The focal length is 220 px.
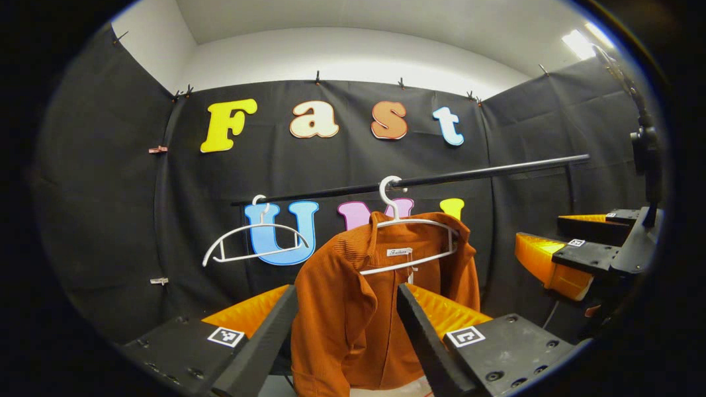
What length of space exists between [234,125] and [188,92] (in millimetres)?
493

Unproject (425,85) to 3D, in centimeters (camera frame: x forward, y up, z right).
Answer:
(124.8, 90.5, 52.3)

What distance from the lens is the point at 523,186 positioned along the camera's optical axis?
920 mm

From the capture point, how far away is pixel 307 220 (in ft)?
2.956

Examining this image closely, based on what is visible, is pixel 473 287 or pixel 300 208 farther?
pixel 300 208

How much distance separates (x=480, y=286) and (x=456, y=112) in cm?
129.6

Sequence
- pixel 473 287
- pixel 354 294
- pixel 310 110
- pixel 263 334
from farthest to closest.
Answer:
pixel 310 110 → pixel 473 287 → pixel 354 294 → pixel 263 334

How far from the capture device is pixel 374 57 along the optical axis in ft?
5.075

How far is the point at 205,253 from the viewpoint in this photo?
2.574 feet

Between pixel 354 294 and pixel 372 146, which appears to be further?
pixel 372 146

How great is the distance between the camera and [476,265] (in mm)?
1047

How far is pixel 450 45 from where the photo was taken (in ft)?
5.467

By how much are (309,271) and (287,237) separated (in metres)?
0.572

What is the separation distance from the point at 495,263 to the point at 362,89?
4.771 feet

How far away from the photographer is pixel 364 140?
1.033 meters

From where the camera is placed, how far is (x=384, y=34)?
1610 mm

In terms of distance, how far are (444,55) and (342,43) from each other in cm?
111.3

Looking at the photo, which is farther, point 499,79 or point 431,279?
point 499,79

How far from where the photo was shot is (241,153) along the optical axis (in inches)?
34.67

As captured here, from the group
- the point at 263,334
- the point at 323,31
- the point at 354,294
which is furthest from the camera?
the point at 323,31

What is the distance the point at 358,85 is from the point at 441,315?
4.297ft

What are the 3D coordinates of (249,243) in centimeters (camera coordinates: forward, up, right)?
(83.6, -23.3, -45.6)

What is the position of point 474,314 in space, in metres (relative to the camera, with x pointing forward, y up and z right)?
(0.089, -0.077, 0.069)
